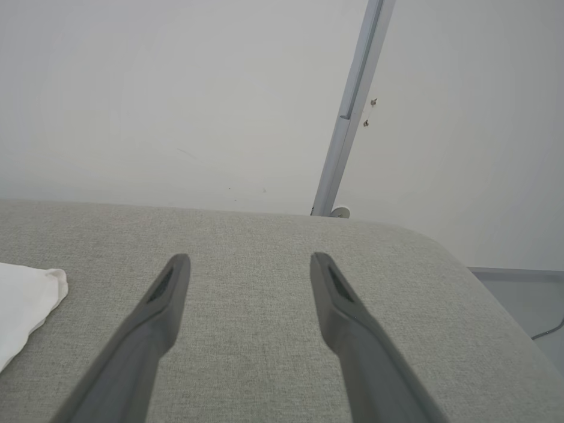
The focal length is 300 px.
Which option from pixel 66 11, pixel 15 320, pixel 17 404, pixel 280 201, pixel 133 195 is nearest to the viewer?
pixel 17 404

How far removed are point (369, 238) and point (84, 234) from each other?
330 millimetres

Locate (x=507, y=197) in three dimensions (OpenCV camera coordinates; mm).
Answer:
(510, -31, 730)

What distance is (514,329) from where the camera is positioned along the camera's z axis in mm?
305

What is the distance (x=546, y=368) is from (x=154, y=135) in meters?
0.520

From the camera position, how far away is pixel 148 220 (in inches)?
12.65

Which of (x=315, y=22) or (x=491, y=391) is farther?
(x=315, y=22)

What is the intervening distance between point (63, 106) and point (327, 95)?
392 mm

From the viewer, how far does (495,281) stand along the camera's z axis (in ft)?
3.178

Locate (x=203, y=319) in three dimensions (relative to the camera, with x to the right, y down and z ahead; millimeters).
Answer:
(-60, 83, 222)

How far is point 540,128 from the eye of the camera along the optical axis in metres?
0.642

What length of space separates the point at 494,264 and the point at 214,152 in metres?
0.811

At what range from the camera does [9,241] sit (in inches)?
9.61

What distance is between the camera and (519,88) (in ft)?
1.913

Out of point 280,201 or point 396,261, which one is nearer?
point 396,261

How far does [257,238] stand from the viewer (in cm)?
33.1

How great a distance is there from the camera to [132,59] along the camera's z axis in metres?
0.378

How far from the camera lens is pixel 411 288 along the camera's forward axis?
31.9 centimetres

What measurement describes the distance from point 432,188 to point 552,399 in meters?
0.486

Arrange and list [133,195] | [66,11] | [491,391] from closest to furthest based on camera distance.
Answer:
[491,391], [66,11], [133,195]

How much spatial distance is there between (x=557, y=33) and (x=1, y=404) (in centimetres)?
85.7

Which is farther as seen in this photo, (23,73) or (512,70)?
(512,70)

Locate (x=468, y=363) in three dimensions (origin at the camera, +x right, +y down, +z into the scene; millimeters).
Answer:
(148, 121, 252)
